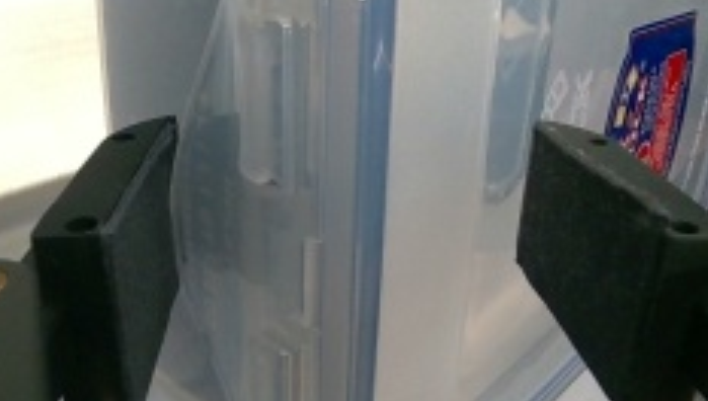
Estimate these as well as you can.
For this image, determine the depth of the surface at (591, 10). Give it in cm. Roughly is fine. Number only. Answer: 17
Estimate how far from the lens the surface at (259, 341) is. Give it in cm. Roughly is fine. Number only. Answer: 12
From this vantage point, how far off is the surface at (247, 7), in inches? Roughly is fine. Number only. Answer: 4
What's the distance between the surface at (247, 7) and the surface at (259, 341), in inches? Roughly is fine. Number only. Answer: 2
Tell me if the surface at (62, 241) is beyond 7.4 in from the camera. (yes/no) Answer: no
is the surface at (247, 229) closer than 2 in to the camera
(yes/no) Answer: no
